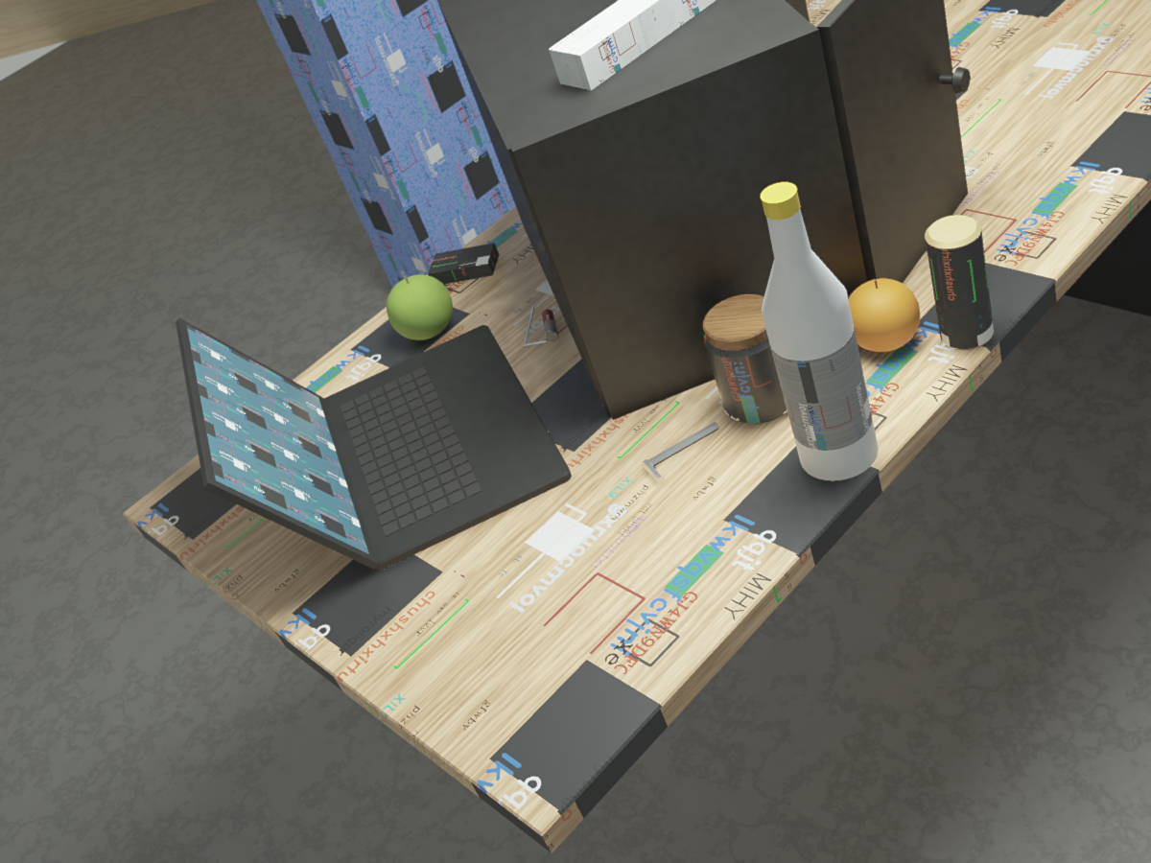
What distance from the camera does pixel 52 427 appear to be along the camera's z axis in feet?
10.07

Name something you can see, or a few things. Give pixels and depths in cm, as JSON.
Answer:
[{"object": "box", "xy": [464, 264], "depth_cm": 171.1}, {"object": "battery", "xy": [550, 325], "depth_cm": 155.8}]

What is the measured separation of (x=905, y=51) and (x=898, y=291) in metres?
0.25

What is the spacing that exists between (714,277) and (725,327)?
7.5 cm

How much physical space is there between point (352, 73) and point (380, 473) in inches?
51.79

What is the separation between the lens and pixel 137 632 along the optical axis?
2418 mm

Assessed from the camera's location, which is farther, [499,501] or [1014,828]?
[1014,828]

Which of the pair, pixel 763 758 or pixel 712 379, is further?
pixel 763 758

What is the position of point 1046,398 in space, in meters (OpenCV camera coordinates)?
(0.785, -0.055, 2.170)

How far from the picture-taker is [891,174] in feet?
4.46

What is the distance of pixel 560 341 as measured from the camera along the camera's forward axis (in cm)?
155.1

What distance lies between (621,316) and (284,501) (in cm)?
38.7

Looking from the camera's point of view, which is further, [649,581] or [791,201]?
[649,581]

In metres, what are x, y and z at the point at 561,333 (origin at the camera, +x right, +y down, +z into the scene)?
(-0.017, -0.118, 1.564)

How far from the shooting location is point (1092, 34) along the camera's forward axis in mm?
1714

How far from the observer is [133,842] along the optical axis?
2.04 meters

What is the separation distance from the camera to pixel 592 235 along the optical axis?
1274 millimetres

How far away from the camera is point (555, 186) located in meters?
1.23
